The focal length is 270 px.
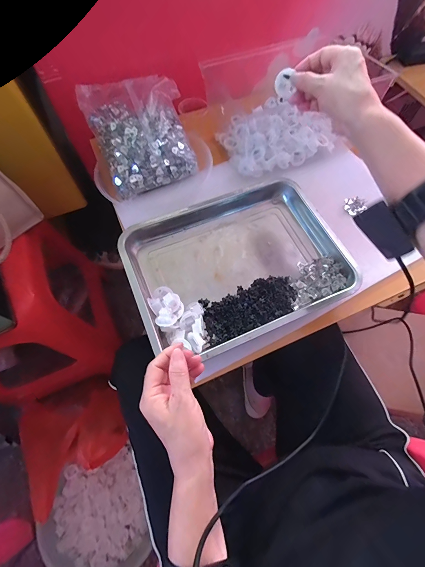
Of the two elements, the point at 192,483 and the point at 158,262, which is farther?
the point at 158,262

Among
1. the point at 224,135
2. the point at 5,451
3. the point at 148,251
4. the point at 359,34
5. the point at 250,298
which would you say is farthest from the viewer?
the point at 5,451

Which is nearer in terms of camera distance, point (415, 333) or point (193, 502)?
point (193, 502)

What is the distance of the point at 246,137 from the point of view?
60.3cm

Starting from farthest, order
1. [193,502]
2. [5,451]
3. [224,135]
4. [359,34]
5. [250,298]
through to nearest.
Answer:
[5,451] → [359,34] → [224,135] → [250,298] → [193,502]

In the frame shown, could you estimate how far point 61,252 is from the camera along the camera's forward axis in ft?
2.877

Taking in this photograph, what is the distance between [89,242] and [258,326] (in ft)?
2.950

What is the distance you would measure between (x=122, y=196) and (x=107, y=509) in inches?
33.94

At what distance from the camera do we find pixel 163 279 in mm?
495

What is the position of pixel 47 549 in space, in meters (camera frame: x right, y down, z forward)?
(-0.459, 0.738, 0.754)

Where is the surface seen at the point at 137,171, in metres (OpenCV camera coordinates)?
(-0.150, -0.225, 0.544)

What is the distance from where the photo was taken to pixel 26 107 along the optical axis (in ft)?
1.892

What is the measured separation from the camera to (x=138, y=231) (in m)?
0.499

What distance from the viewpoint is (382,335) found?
2.178 ft

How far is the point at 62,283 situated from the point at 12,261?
643mm

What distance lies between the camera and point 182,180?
594 mm

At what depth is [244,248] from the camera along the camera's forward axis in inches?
20.97

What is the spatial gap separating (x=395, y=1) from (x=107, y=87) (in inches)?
29.70

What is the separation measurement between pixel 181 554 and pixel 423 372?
27.04 inches

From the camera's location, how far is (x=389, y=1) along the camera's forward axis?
0.688 meters

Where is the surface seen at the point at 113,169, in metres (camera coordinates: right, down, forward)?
(-0.200, -0.230, 0.548)

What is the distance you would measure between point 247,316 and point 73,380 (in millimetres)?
689

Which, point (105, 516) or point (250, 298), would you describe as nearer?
point (250, 298)
